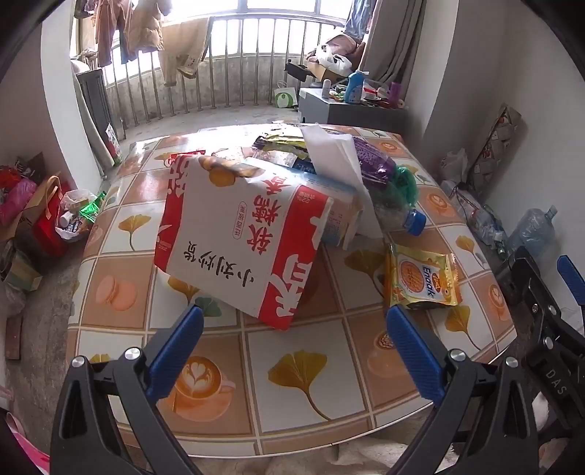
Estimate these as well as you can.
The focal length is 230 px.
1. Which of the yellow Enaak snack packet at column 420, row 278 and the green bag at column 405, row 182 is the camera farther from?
The green bag.
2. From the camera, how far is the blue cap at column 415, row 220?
24.4 centimetres.
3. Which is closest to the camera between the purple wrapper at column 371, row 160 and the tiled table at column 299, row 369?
The tiled table.
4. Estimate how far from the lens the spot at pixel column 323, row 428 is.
14.0 centimetres.
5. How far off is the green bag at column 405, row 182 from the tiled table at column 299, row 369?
28.4 centimetres.
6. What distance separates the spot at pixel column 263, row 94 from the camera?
195.0 centimetres.
